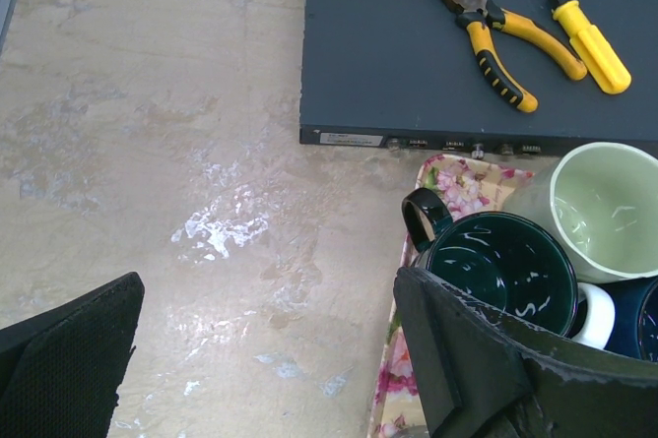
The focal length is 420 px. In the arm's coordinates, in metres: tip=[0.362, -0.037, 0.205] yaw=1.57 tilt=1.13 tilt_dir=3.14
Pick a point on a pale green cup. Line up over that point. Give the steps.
Pale green cup: pixel (603, 199)
Going straight down, the gripper lands at: (287, 311)
Error right in the image ≈ 0.229 m
Error up in the image ≈ 0.075 m
Image right, in the arm's axes = (cos(yaw), sin(yaw)) = (cos(1.57), sin(1.57)) = (0.001, 1.000)
Image up, in the arm's axes = (-sin(yaw), cos(yaw)) = (-1.000, 0.001)
Move = error right * image right + error up * image up = 0.229 * (0.001, 1.000) + 0.075 * (-1.000, 0.001) = (-0.075, 0.229) m
Target = tip + move = (0.362, -0.037) + (-0.075, 0.229) = (0.287, 0.192) m
Distance to move = sqrt((-0.075)^2 + 0.229^2) = 0.241 m
Already lined up (within 0.02 m)? 0.241 >= 0.02, so no
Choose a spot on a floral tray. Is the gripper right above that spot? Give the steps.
Floral tray: pixel (473, 182)
Going straight down, the gripper lands at: (287, 311)
Error right in the image ≈ 0.155 m
Error up in the image ≈ 0.104 m
Image right, in the arm's axes = (cos(yaw), sin(yaw)) = (cos(1.57), sin(1.57)) = (0.001, 1.000)
Image up, in the arm's axes = (-sin(yaw), cos(yaw)) = (-1.000, 0.001)
Move = error right * image right + error up * image up = 0.155 * (0.001, 1.000) + 0.104 * (-1.000, 0.001) = (-0.104, 0.155) m
Target = tip + move = (0.362, -0.037) + (-0.104, 0.155) = (0.258, 0.118) m
Distance to move = sqrt((-0.104)^2 + 0.155^2) = 0.187 m
Lined up (within 0.02 m)? 0.187 >= 0.02, so no
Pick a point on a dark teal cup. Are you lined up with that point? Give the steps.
Dark teal cup: pixel (490, 251)
Going straight down, the gripper lands at: (287, 311)
Error right in the image ≈ 0.145 m
Error up in the image ≈ 0.038 m
Image right, in the arm's axes = (cos(yaw), sin(yaw)) = (cos(1.57), sin(1.57)) = (0.001, 1.000)
Image up, in the arm's axes = (-sin(yaw), cos(yaw)) = (-1.000, 0.001)
Move = error right * image right + error up * image up = 0.145 * (0.001, 1.000) + 0.038 * (-1.000, 0.001) = (-0.038, 0.145) m
Target = tip + move = (0.362, -0.037) + (-0.038, 0.145) = (0.324, 0.108) m
Distance to move = sqrt((-0.038)^2 + 0.145^2) = 0.150 m
Lined up (within 0.02 m)? 0.150 >= 0.02, so no
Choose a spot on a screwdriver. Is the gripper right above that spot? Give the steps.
Screwdriver: pixel (591, 46)
Going straight down, the gripper lands at: (287, 311)
Error right in the image ≈ 0.235 m
Error up in the image ≈ 0.194 m
Image right, in the arm's axes = (cos(yaw), sin(yaw)) = (cos(1.57), sin(1.57)) = (0.001, 1.000)
Image up, in the arm's axes = (-sin(yaw), cos(yaw)) = (-1.000, 0.001)
Move = error right * image right + error up * image up = 0.235 * (0.001, 1.000) + 0.194 * (-1.000, 0.001) = (-0.194, 0.235) m
Target = tip + move = (0.362, -0.037) + (-0.194, 0.235) = (0.168, 0.198) m
Distance to move = sqrt((-0.194)^2 + 0.235^2) = 0.305 m
Lined up (within 0.02 m)? 0.305 >= 0.02, so no
